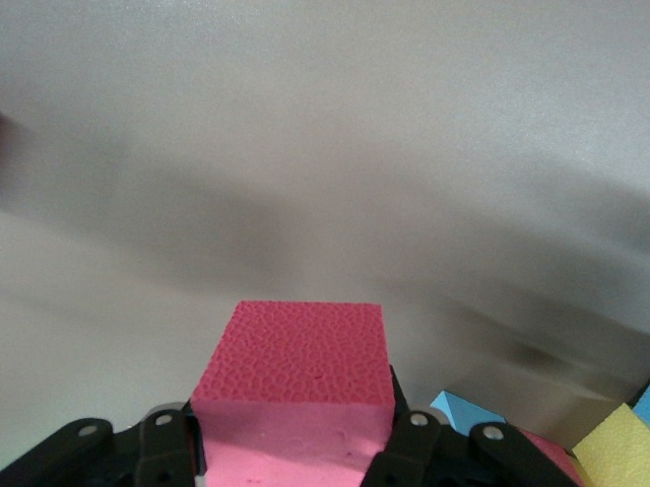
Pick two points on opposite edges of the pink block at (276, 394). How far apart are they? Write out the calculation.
Actual size ≈ 5.9 cm
Opposite edges: (193, 394), (392, 394)
Apparent size = 392 - 193 = 199 px
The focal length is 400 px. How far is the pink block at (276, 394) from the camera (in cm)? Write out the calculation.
Distance from the camera = focal length × actual size / apparent size = 400 × 5.9 / 199 = 11.9 cm
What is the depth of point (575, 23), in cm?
21.0
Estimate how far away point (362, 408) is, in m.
0.11
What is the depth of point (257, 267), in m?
0.27
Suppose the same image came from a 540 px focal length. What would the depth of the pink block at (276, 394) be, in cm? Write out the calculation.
Distance from the camera = focal length × actual size / apparent size = 540 × 5.9 / 199 = 16.0 cm
